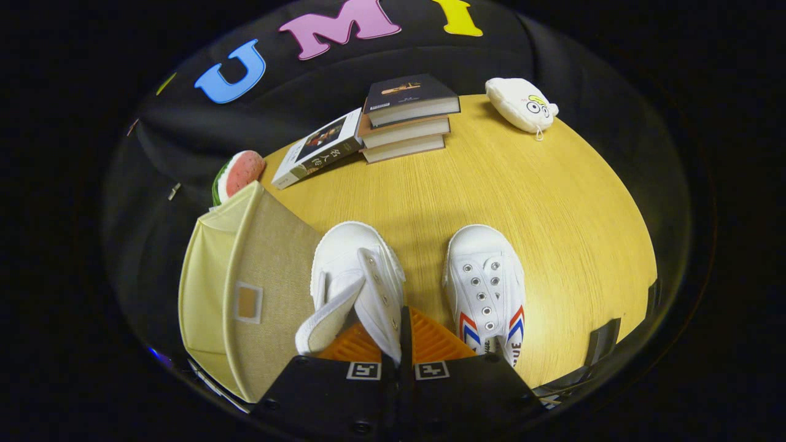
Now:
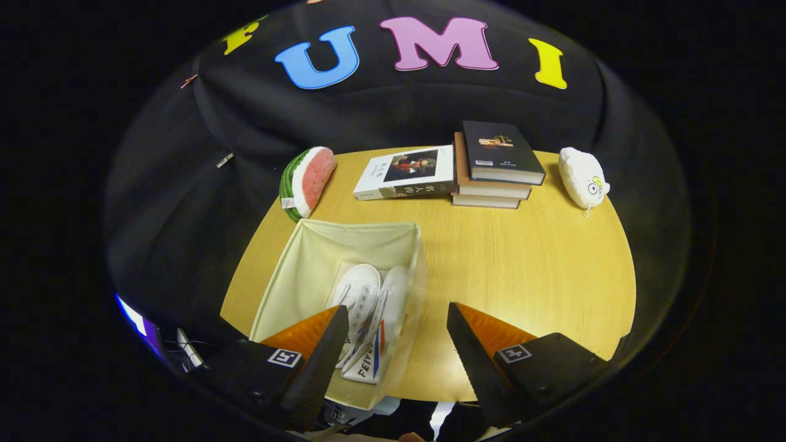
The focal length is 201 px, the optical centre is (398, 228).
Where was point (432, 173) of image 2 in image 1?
[336, 137]
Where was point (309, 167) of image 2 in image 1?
[231, 172]
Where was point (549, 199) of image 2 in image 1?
[486, 130]
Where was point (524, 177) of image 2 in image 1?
[434, 108]
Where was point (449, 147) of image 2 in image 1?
[358, 110]
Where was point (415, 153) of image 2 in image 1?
[326, 127]
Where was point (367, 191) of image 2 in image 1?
[282, 177]
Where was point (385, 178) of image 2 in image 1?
[297, 158]
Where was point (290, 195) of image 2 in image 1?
[220, 202]
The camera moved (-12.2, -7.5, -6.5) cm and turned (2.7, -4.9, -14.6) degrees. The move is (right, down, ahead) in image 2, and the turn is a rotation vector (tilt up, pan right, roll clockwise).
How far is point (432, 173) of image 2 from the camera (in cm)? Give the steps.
Same point in image 1: (336, 137)
Lens distortion: too large to triangulate
Depth ≈ 45.0 cm
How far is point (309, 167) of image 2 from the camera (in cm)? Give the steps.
Same point in image 1: (231, 172)
Lens distortion: too large to triangulate
Depth ≈ 52.6 cm
